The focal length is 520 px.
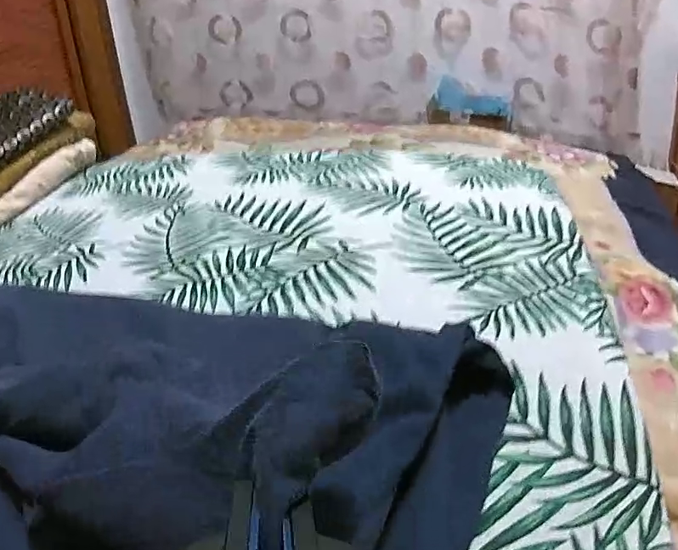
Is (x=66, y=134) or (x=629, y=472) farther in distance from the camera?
(x=66, y=134)

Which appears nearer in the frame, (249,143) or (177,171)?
(177,171)

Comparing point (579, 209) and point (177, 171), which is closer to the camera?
point (177, 171)

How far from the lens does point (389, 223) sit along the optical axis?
395mm

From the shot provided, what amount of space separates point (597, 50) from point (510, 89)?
40.1 cm

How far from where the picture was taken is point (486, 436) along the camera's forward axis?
0.21m

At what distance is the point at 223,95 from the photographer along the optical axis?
2242 mm

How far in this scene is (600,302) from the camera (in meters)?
0.29

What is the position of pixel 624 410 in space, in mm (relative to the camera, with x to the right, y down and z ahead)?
(138, 58, 223)

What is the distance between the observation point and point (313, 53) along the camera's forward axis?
205.8 centimetres

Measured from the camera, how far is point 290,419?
131 millimetres

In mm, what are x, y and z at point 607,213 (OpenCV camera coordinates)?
(583, -153, 1052)

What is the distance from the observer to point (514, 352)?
0.871 ft

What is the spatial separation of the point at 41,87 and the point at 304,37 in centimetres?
115.0

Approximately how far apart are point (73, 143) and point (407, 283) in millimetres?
455

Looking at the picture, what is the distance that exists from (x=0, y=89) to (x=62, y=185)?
0.78 metres

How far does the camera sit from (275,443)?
0.12 m
